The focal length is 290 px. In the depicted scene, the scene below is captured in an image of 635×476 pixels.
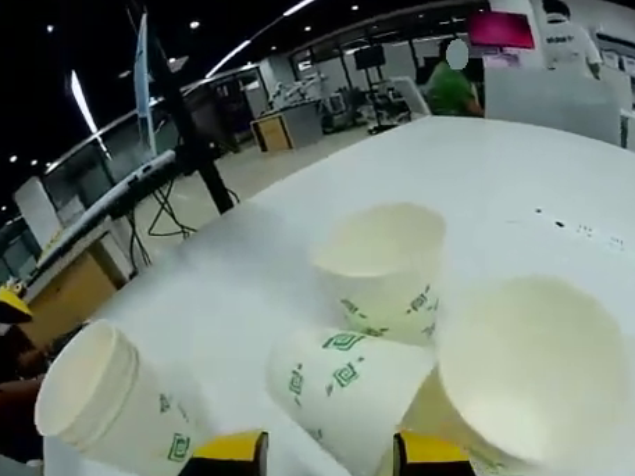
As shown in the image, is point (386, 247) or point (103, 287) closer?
point (386, 247)

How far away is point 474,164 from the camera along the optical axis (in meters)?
0.439

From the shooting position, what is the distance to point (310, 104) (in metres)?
4.461

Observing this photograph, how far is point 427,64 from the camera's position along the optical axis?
3.424m

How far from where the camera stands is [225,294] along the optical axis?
0.992ft

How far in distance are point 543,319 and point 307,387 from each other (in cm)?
10.1

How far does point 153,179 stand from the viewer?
1.219 feet

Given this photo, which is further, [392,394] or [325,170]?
[325,170]

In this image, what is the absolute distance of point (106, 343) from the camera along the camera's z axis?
0.342 feet

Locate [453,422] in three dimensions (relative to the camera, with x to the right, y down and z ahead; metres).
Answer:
(0.039, 0.052, 0.064)

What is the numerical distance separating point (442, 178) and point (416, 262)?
0.337 m

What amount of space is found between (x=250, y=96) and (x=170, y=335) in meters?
6.123

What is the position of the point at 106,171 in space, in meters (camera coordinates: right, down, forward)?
(-4.052, -1.483, 4.450)

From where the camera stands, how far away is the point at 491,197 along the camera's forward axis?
32.6 cm

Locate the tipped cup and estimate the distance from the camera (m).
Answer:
(348, 382), 0.102 m

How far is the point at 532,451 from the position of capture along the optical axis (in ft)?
0.139

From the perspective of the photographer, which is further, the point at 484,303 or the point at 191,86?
the point at 191,86

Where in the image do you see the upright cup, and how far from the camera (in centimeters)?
(389,269), 13.0 centimeters

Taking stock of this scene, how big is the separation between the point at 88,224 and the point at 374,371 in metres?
0.425
